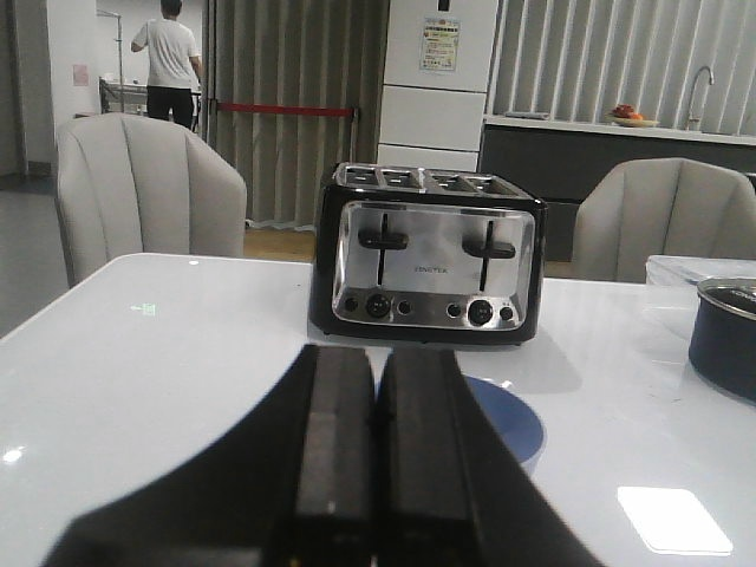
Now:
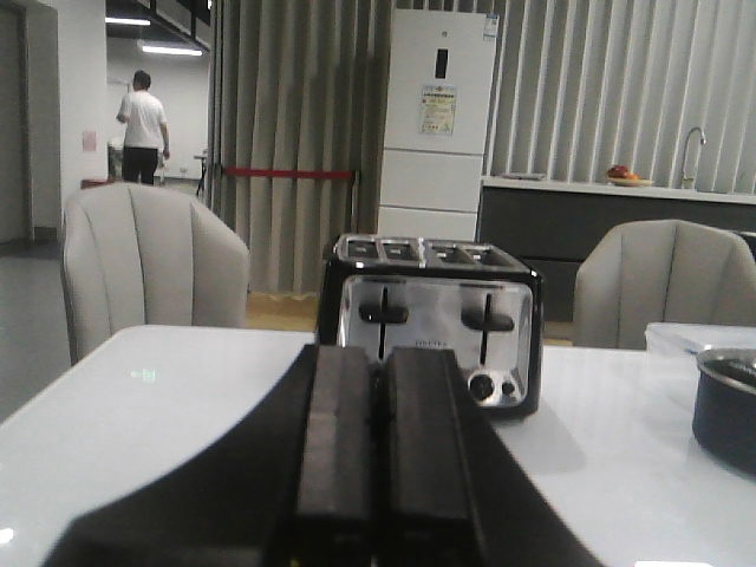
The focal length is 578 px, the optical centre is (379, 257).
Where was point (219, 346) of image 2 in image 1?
[216, 274]
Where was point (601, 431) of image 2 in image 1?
[597, 357]
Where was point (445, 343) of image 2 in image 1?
[445, 269]
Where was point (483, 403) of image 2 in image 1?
[481, 327]
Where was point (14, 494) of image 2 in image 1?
[13, 407]
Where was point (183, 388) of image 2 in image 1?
[181, 311]
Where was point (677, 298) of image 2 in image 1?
[678, 232]
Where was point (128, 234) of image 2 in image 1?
[122, 165]
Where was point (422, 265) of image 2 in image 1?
[422, 191]
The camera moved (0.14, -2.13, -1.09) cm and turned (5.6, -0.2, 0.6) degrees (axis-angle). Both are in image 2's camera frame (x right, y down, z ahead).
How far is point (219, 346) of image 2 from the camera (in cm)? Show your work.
Same point in image 1: (216, 274)
Lens distortion: small
With the camera's turn undone = (216, 274) rotated by (-5.6, 0.2, -0.6) degrees = (217, 333)
Disparity in y = 333 - 346 = -13 px
Pixels from centre = 333 - 257 = 76 px
Depth = (focal length * move down - pixels from centre * move ahead) / disparity = (578 * (-2.13) - 76 * (-1.09)) / (-13) = (-1231.14 - (-82.84)) / (-13) = -1148.3 / (-13) = 88.3 cm
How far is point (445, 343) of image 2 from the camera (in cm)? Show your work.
Same point in image 1: (445, 269)
Lens distortion: small
With the camera's turn undone = (445, 269) rotated by (-5.6, 0.2, -0.6) degrees = (448, 325)
Disparity in y = 325 - 343 = -18 px
Pixels from centre = 325 - 257 = 68 px
Depth = (focal length * move down - pixels from centre * move ahead) / disparity = (578 * (-2.13) - 68 * (-1.09)) / (-18) = (-1231.14 - (-74.12)) / (-18) = -1157.02 / (-18) = 64.3 cm
